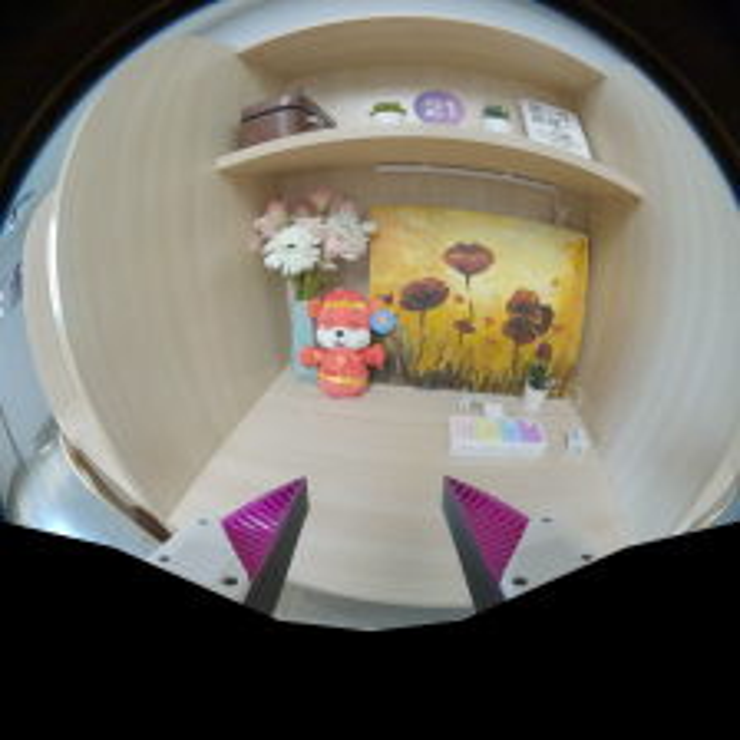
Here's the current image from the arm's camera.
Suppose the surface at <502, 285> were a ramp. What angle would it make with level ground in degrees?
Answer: 79
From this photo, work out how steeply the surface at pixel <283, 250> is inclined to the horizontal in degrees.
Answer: 35
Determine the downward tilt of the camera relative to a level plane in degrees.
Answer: 30
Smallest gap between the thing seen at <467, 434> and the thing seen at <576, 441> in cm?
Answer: 6.2
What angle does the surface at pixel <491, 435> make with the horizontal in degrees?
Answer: 4
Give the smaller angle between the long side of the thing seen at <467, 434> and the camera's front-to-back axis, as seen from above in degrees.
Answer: 83
